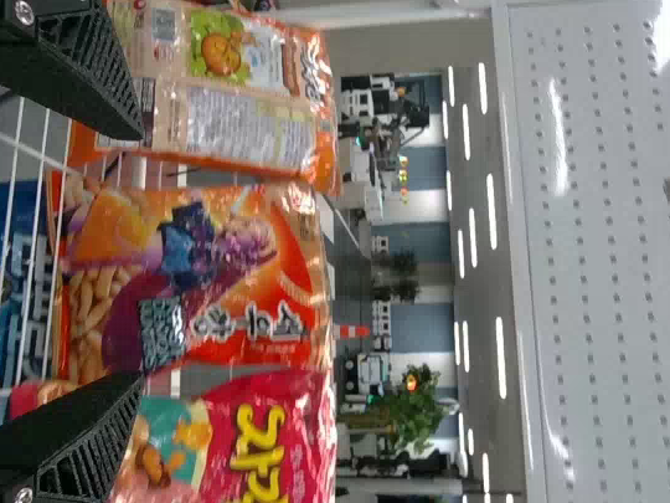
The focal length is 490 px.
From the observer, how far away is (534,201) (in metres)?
0.402

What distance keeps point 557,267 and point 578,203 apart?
5.8 centimetres

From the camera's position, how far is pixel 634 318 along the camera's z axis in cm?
37.8

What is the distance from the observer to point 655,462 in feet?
1.178

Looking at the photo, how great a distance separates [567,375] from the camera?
374 millimetres

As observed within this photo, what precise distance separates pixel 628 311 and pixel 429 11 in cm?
31.6

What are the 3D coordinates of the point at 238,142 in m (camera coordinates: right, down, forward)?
(-0.080, -0.091, 0.409)

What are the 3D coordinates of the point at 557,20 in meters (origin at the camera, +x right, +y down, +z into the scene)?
(0.200, -0.208, 0.436)

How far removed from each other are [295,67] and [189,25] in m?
0.098

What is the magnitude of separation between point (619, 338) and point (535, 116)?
19.6cm

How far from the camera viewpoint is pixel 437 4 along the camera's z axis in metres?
0.454

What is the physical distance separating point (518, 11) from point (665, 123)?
0.162 m

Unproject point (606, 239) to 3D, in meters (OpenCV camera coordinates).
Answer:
(0.217, -0.010, 0.390)

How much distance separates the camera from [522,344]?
0.381 meters

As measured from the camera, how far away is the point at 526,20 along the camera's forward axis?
441 millimetres

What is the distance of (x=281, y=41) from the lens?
17.45 inches

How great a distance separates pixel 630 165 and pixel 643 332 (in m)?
0.137

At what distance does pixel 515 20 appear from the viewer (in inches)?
17.41
